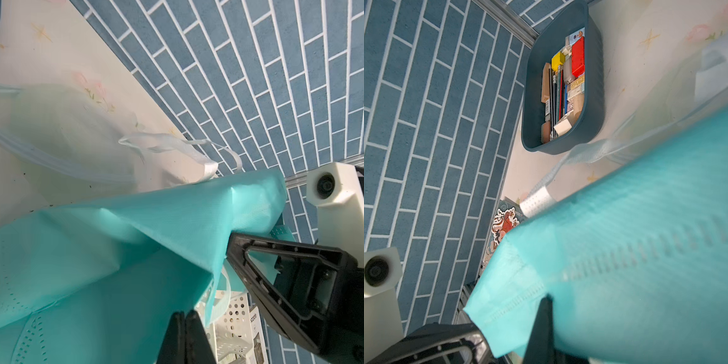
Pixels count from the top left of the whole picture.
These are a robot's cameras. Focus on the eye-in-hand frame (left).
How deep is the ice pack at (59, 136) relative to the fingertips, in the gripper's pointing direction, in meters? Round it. 0.23 m
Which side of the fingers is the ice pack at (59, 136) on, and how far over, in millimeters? left 170 mm
